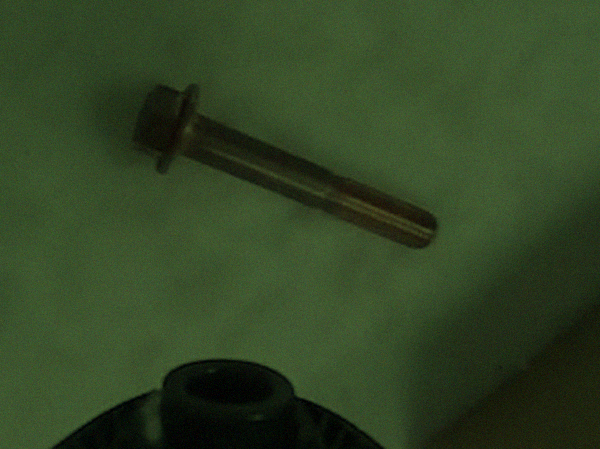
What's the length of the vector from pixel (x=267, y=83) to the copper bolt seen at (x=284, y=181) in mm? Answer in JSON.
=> {"result_mm": 23}
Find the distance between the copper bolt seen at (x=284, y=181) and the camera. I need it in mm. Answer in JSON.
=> {"result_mm": 184}
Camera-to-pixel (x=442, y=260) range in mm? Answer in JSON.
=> {"result_mm": 203}
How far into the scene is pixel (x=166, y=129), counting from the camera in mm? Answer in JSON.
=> {"result_mm": 172}
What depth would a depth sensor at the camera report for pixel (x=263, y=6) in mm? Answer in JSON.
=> {"result_mm": 187}
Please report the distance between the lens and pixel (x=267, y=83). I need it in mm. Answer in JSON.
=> {"result_mm": 189}
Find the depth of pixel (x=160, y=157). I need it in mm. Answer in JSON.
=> {"result_mm": 176}
